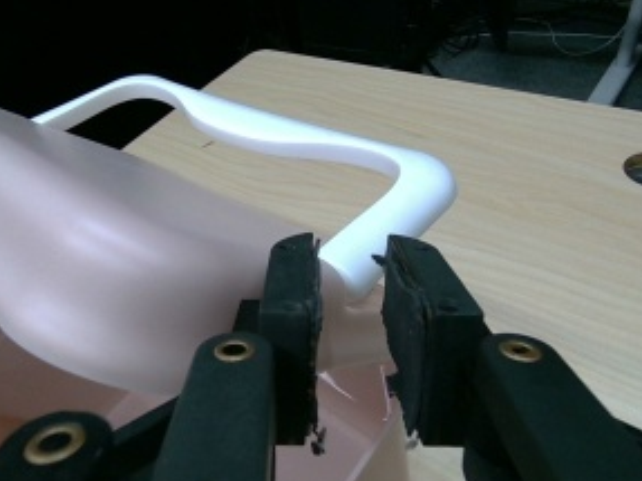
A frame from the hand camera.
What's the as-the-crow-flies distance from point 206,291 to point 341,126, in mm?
Best guess: 490 millimetres.

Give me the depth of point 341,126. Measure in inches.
Close to 22.0 inches.

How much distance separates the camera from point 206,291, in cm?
It's roughly 9.1 centimetres from the lens.

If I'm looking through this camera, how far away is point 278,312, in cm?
7.4 centimetres.

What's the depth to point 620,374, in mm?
Approximately 315 millimetres.

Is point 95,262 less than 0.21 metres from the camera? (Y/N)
Y

